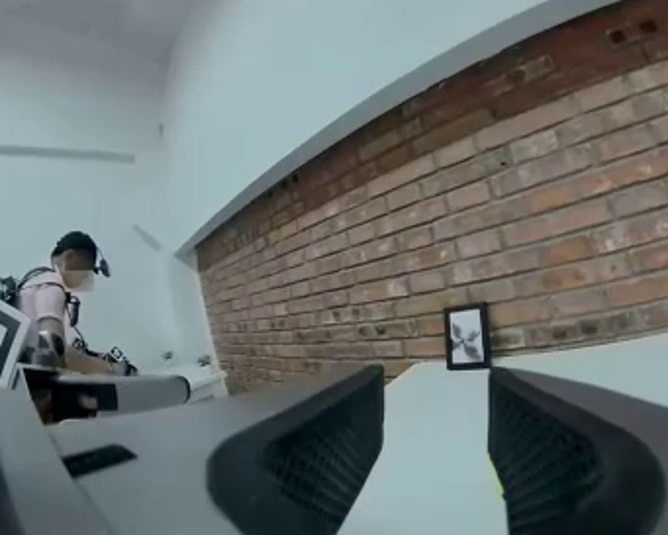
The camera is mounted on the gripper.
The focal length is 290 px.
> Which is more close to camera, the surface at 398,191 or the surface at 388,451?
surface at 388,451
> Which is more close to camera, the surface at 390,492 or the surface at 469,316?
surface at 390,492
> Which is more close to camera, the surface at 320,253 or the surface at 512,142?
surface at 512,142
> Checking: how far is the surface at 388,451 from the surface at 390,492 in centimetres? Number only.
9.5
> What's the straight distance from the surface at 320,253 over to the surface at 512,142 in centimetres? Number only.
70.7
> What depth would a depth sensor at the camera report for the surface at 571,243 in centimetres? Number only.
45.4
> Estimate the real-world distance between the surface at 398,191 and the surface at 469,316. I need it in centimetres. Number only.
37.7
